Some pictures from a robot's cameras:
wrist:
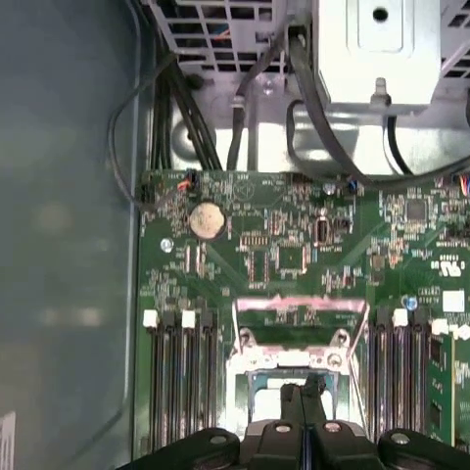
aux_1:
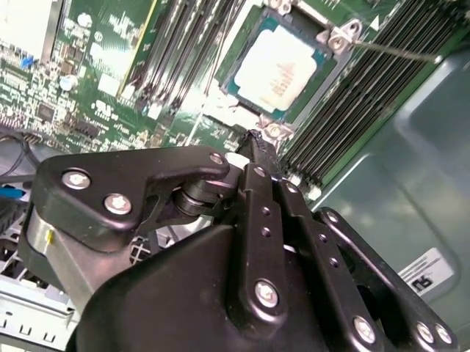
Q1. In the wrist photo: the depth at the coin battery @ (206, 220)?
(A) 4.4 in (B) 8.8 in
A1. B

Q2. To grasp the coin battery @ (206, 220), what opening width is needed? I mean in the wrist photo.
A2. 0.8 in

